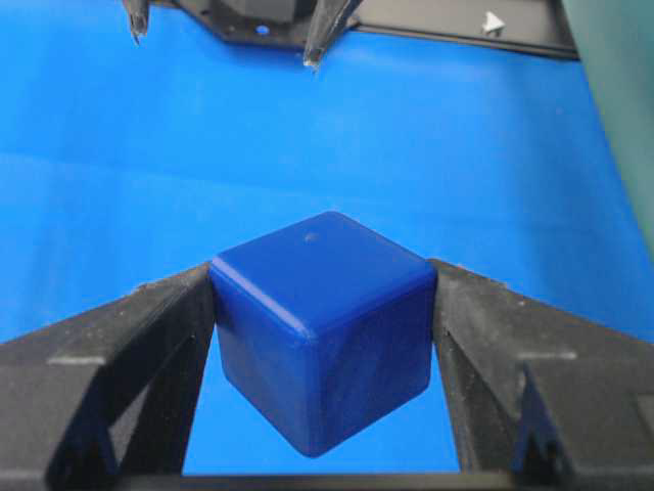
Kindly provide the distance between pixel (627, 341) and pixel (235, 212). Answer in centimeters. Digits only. 48.2
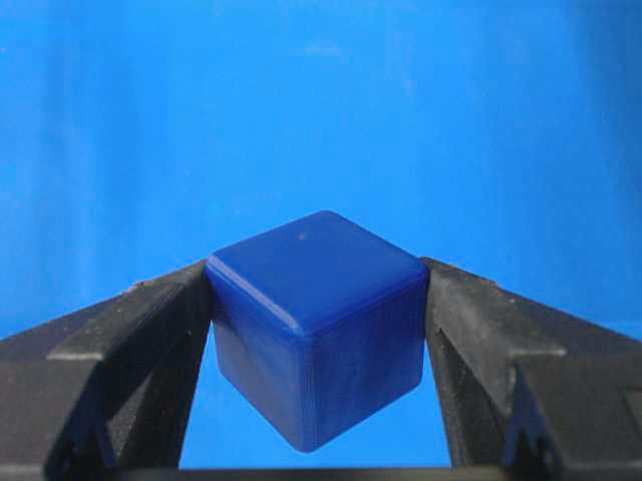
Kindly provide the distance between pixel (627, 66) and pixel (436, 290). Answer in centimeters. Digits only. 48.0
